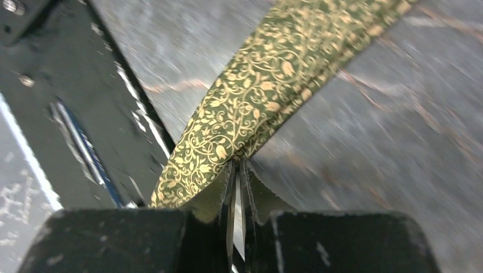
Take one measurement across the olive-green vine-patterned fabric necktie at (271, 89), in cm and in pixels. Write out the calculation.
Actual size ≈ 4.7 cm
Endpoints: (236, 52), (293, 113)
Size in pixels = √((293 − 236)² + (113 − 52)²) = 83 px
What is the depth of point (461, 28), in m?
0.113
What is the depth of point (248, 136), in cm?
13.6
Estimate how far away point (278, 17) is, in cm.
13.3
